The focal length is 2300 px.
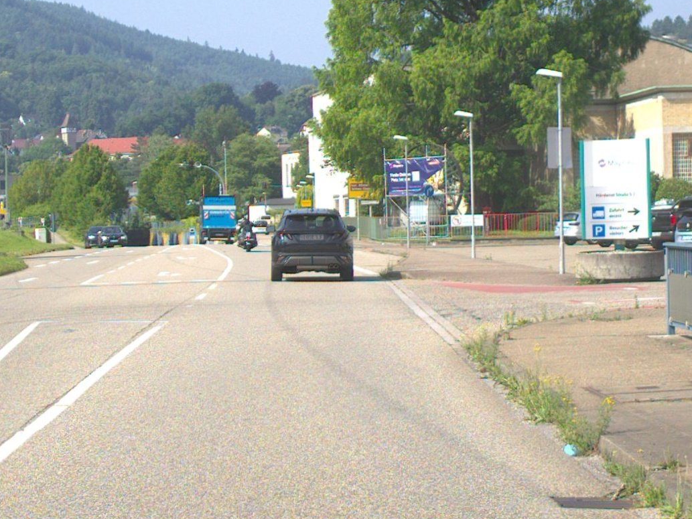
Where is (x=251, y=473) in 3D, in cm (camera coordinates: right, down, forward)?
(-58, 131, 1409)

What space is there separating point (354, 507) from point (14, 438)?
14.1 feet

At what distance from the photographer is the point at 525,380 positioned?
2064 centimetres

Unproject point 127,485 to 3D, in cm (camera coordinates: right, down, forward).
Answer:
(-127, 131, 1332)

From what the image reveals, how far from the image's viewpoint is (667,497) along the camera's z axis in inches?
482

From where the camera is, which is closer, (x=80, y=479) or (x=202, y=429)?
(x=80, y=479)

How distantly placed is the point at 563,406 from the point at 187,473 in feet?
13.1

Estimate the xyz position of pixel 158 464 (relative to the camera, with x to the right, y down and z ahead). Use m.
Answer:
(-1.20, 1.30, 14.63)

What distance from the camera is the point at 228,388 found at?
20.8 meters

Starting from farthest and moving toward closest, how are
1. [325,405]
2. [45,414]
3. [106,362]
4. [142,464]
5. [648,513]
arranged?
[106,362], [325,405], [45,414], [142,464], [648,513]

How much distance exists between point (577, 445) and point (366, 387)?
19.0ft

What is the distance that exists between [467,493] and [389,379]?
9.01 meters

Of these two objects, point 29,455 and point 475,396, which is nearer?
point 29,455

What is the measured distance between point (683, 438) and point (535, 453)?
1.09 meters

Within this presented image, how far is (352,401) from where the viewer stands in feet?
64.5

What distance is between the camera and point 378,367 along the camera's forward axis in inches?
941

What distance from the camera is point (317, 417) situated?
18.1m

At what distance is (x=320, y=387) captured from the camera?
20955 mm

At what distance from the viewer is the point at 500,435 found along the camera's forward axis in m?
16.8

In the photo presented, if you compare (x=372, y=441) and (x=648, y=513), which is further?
(x=372, y=441)

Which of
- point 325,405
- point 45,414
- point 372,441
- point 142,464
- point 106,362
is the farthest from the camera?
point 106,362

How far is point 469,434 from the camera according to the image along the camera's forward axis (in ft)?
55.3

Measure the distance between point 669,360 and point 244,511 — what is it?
10.8 metres
